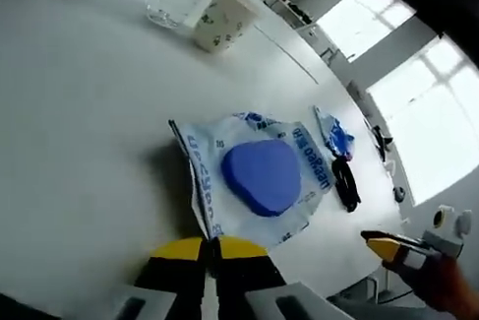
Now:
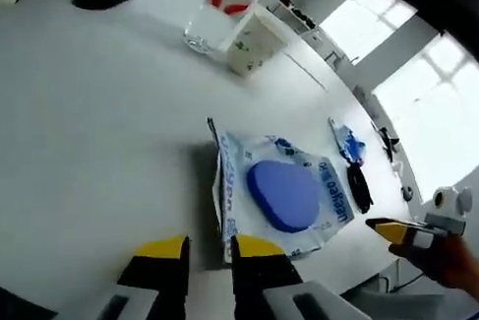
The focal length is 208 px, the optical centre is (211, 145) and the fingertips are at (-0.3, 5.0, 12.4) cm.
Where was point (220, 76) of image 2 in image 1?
[185, 52]
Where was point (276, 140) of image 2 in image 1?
[246, 116]
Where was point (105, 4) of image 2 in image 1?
out of view
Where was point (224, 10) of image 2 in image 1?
out of view
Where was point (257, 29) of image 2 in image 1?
[223, 0]
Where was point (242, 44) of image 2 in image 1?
[207, 17]
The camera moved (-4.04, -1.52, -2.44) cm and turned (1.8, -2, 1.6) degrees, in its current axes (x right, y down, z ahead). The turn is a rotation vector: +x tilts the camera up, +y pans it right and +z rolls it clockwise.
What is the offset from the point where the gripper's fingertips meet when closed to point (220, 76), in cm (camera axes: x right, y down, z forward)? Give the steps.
In image 1: (185, 52)
Lens distortion: too large to triangulate
Depth by eye ≈ 24.9 cm
Right of the camera ≈ 1.1 cm
Down from the camera ≈ -8.6 cm
From the fingertips = (right, down, depth) − fingertips = (1.1, -8.6, 24.9) − (-0.3, 5.0, 12.4) = (1.4, -13.6, 12.5) cm
Would closing now pinch that exact spot? no
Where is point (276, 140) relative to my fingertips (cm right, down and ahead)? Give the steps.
In image 1: (246, 116)
Lens distortion: too large to triangulate
Depth by eye ≈ 22.9 cm
Right of the camera ≈ 7.4 cm
Down from the camera ≈ -0.6 cm
From the fingertips = (right, down, depth) − fingertips = (7.4, -0.6, 22.9) − (-0.3, 5.0, 12.4) = (7.7, -5.6, 10.5) cm
Would closing now pinch that exact spot? no
